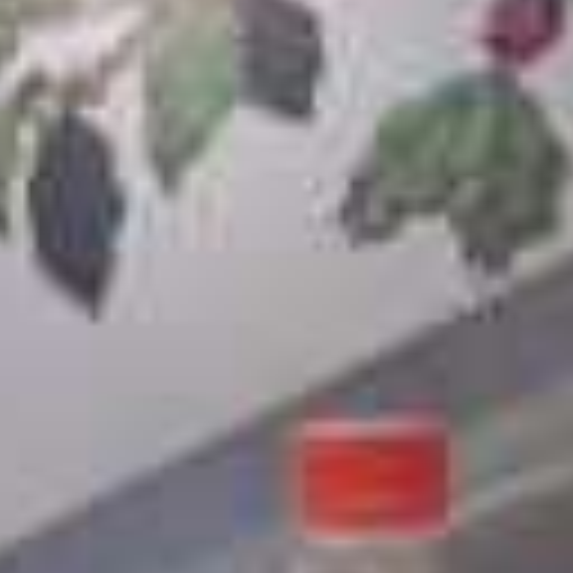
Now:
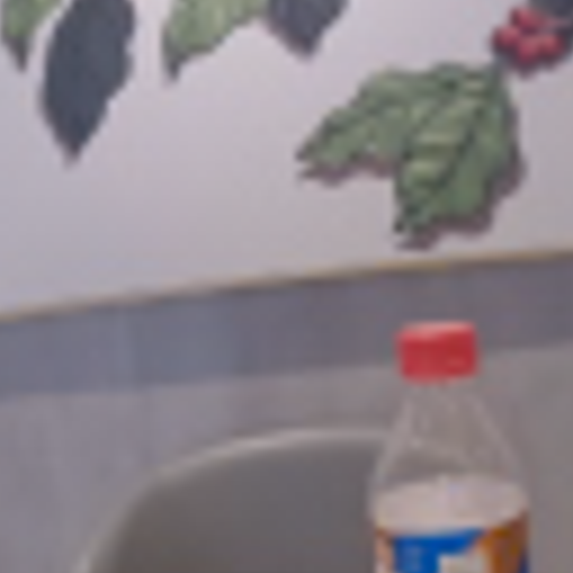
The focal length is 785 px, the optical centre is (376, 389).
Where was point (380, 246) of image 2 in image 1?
[459, 285]
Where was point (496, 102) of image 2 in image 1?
[515, 98]
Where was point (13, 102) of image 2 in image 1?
[9, 276]
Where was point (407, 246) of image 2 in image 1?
[486, 275]
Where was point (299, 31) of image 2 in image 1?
[290, 98]
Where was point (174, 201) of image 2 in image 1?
[224, 318]
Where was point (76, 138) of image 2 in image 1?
[93, 289]
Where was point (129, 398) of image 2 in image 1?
[249, 546]
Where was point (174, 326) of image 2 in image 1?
[271, 452]
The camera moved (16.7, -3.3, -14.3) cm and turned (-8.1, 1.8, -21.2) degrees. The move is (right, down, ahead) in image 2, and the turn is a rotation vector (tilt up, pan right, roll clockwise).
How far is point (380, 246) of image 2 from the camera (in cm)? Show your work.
In image 1: (459, 285)
Lens distortion: small
Corrected for the turn = (459, 285) rotated by (8.1, -1.8, 21.2) degrees = (490, 206)
Disparity in x = 490 - 380 = 110 px
Pixels from centre = 490 - 376 = 114 px
Depth = (focal length * move right - pixels from centre * move ahead) / disparity = (785 * 16.7 - 114 * (-14.3)) / 110 = (13109.5 - (-1630.2)) / 110 = 14739.7 / 110 = 134.0 cm
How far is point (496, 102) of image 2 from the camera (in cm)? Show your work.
In image 1: (515, 98)
Lens distortion: too large to triangulate
Estimated depth ≈ 128.9 cm
